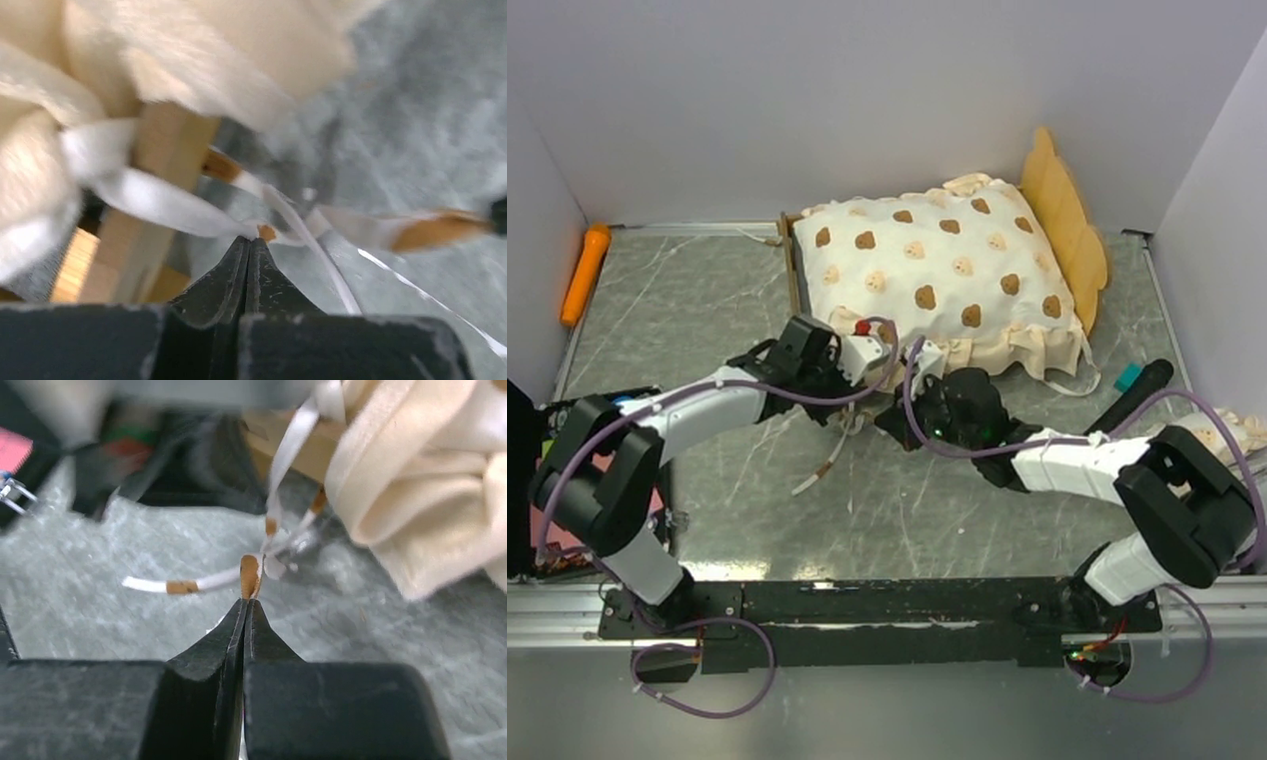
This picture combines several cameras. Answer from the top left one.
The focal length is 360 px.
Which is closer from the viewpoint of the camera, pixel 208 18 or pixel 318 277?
pixel 208 18

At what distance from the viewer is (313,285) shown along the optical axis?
199mm

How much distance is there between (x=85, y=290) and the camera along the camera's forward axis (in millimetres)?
102

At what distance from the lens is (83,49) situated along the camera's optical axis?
0.252ft

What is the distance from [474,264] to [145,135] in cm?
18.3

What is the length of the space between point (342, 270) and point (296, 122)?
8.4 cm

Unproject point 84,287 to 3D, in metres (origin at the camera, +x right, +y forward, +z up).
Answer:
(-0.047, 0.102, -0.027)

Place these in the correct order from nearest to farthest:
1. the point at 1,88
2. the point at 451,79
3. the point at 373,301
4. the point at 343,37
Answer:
the point at 1,88, the point at 343,37, the point at 451,79, the point at 373,301

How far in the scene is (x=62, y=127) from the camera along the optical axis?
81 millimetres

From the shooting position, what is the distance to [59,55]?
0.077m

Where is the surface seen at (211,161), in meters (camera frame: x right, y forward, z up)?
(-0.018, 0.155, 0.012)

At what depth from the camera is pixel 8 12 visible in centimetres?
6.5

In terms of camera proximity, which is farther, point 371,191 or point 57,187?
point 371,191

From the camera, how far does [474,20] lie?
6.73 inches

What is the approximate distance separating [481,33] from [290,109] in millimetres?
141

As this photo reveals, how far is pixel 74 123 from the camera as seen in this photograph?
0.080 meters

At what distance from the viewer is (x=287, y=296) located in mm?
84

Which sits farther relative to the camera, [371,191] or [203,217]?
[371,191]

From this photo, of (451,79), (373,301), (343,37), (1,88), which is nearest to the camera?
(1,88)

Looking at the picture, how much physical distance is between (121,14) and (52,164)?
33 mm

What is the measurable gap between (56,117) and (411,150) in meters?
0.161

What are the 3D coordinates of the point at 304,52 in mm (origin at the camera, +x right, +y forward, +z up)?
(11, 81, 30)
